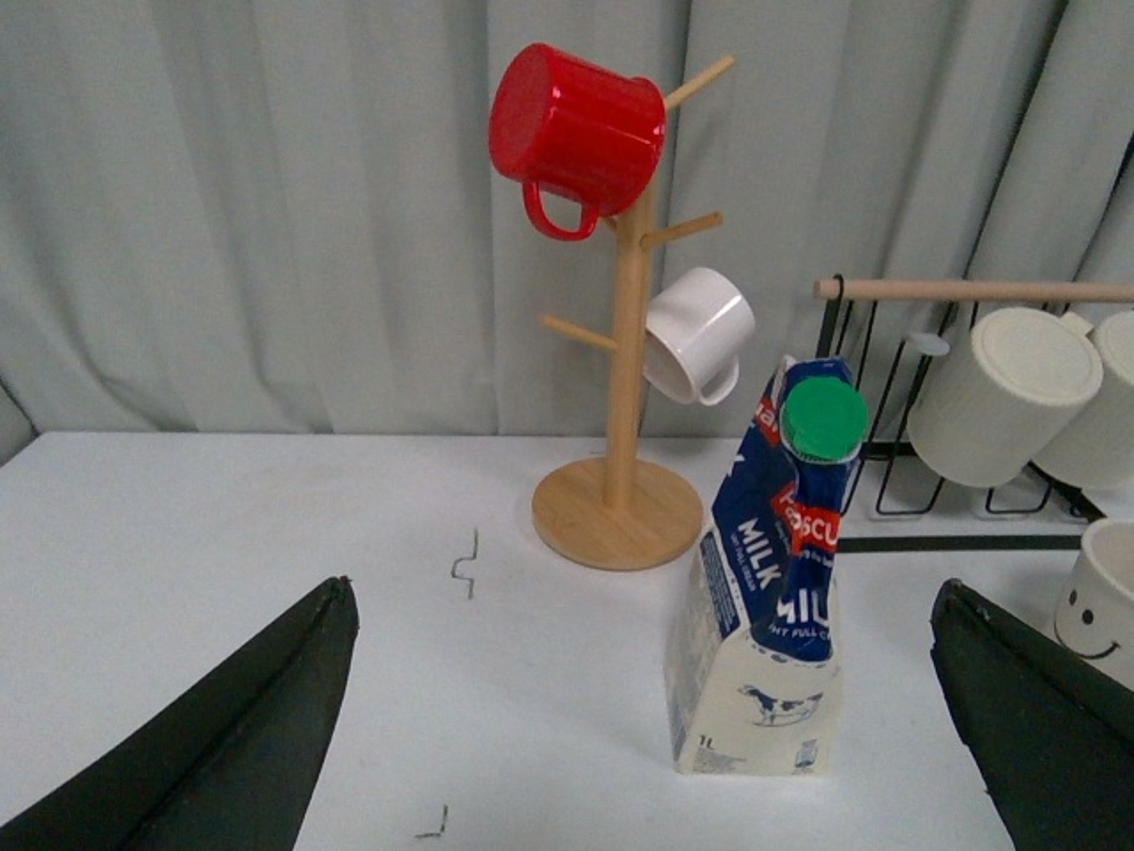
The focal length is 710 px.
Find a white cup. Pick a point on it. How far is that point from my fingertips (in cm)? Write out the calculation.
Where the fingertips would meet: at (628, 585), depth: about 10.2 cm
White cup: at (699, 320), depth: about 45.6 cm
Forward = object depth - fingertip depth = 45.6 - 10.2 = 35.4 cm
Right of the fingertips: about 7.6 cm
Down from the fingertips: about -9.6 cm
Distance = sqrt(forward^2 + right^2 + down^2) = sqrt(35.4^2 + 7.6^2 + (-9.6)^2) = 37.5 cm
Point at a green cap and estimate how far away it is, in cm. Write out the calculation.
Position in the image: (824, 417)
Edge pixels: (782, 420), (869, 420)
Span in pixels = 869 - 782 = 87 px
True span: about 3.1 cm
Distance from the camera = focal length * true span / span in pixels = 710 * 3.1 / 87 = 25.3 cm
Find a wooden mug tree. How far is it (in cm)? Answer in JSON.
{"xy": [615, 513], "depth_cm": 51.4}
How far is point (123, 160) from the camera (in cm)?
46.0
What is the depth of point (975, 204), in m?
0.497
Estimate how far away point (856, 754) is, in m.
0.362
